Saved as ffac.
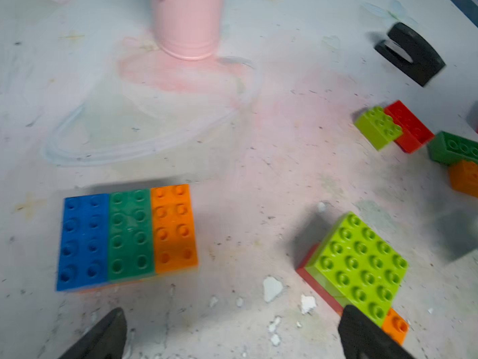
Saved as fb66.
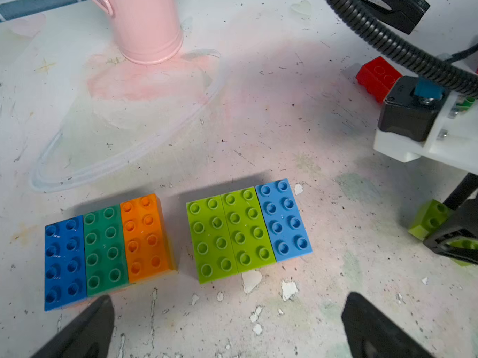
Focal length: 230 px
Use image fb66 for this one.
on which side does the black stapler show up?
right
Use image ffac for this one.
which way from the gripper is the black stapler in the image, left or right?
right
